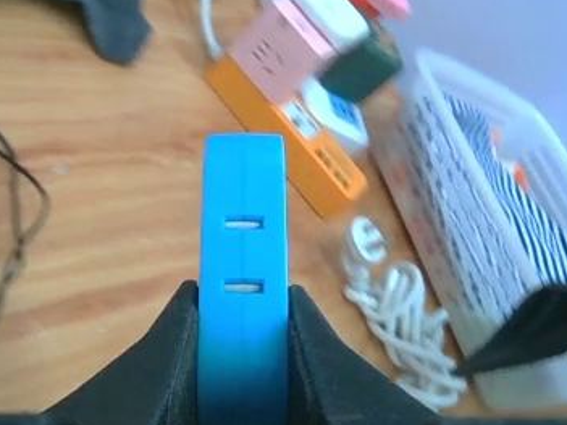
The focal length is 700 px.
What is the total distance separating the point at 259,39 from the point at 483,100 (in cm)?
31.0

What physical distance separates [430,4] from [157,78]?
0.48m

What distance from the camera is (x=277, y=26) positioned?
1.728ft

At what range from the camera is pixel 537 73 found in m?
0.81

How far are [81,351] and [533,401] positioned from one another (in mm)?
363

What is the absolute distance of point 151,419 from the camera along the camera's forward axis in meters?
0.08

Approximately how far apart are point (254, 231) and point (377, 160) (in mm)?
563

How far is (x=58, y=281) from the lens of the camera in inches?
14.35

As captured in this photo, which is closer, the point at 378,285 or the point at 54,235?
the point at 54,235

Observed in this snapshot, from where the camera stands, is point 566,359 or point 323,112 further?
point 323,112

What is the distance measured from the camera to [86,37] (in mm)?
491

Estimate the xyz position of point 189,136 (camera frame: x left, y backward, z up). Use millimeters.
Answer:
(70, -514, 56)

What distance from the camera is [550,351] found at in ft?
1.27

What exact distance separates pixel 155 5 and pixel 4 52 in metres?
0.18

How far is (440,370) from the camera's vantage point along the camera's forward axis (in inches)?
19.87

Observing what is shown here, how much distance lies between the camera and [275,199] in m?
0.14

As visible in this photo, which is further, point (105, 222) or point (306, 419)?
point (105, 222)

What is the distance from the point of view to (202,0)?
581 millimetres

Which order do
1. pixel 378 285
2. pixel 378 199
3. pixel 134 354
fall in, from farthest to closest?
1. pixel 378 199
2. pixel 378 285
3. pixel 134 354

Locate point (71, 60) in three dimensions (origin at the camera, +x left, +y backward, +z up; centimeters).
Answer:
(14.5, -46.9, 10.4)

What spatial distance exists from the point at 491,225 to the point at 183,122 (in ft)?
0.84

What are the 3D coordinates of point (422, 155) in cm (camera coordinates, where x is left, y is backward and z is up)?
(-12.3, -63.1, 5.1)

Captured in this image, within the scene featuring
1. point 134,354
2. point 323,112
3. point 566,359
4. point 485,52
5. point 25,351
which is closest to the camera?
point 134,354
